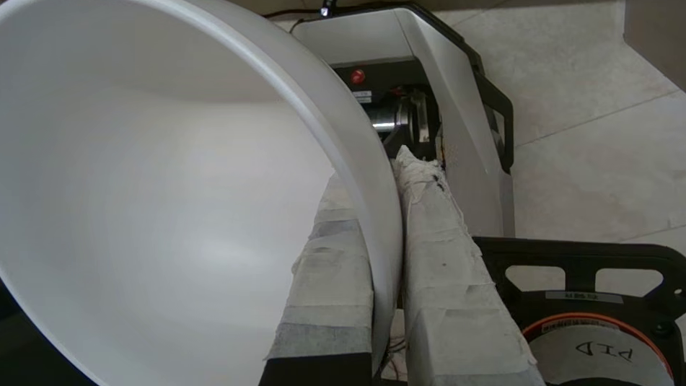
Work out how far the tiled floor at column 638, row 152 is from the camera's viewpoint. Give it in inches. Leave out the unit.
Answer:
43.6
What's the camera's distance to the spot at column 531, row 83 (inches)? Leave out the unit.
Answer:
43.8
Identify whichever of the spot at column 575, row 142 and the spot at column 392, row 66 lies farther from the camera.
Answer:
spot at column 575, row 142
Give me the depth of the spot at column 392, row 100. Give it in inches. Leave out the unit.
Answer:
41.1
